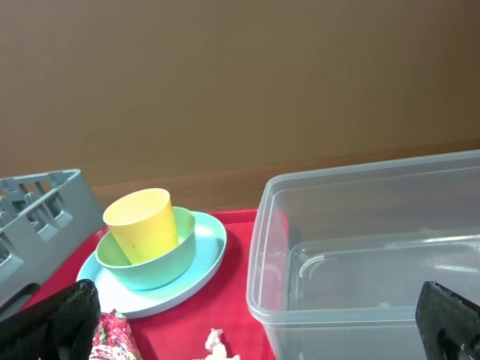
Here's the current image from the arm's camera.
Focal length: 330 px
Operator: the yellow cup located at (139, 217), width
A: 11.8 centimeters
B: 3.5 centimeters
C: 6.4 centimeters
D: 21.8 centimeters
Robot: C
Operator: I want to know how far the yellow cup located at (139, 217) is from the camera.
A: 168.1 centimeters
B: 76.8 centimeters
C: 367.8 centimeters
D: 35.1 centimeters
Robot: D
